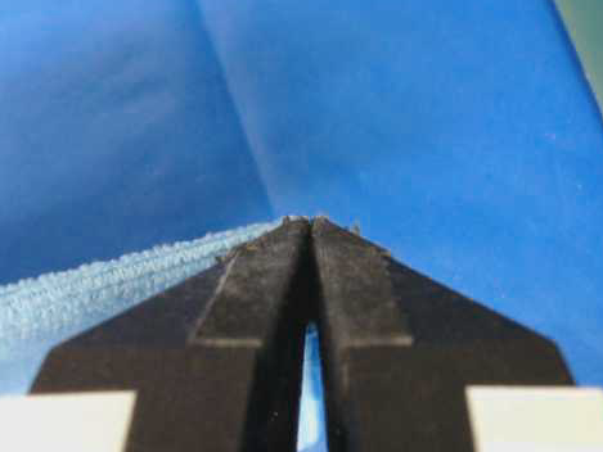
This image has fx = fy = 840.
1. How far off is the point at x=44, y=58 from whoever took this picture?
35.0 centimeters
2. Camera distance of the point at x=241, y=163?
34.4 centimeters
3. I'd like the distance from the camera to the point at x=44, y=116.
34.5 centimeters
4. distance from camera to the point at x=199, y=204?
33.8 centimeters
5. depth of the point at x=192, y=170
34.2 centimeters
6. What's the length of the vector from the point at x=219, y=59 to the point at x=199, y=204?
6.4 centimeters
